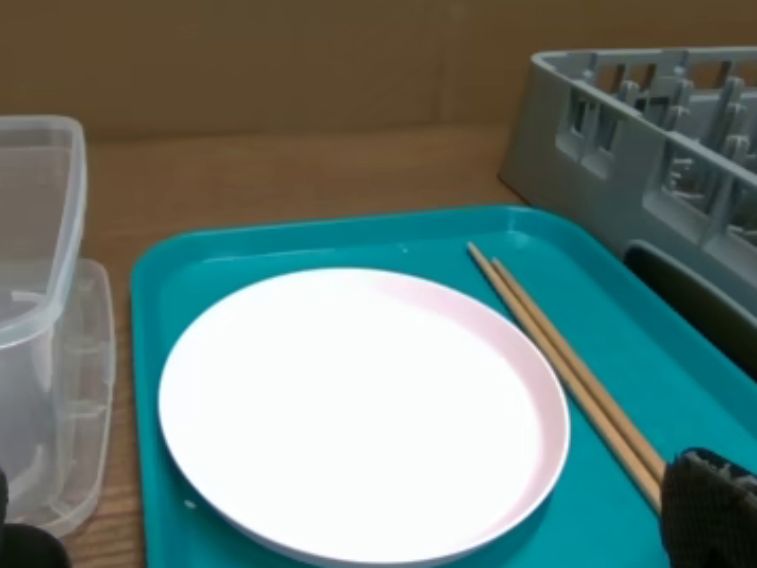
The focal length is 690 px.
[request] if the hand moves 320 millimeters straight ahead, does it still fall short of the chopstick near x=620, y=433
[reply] No.
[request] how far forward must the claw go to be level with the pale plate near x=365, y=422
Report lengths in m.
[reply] 0.180 meters.
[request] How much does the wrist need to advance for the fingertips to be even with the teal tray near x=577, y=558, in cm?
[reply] 11.7 centimeters.
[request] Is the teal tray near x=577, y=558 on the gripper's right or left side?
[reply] Right.
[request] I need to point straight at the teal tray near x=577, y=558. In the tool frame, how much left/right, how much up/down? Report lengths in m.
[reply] Right: 0.096 meters, then down: 0.164 meters.
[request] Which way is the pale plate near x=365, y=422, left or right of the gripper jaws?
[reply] Right.
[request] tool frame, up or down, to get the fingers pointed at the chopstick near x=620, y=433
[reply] Down.
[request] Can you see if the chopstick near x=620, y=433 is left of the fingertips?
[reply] No.
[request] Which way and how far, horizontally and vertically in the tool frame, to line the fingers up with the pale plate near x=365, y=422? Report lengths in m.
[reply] Right: 0.014 meters, then down: 0.150 meters.
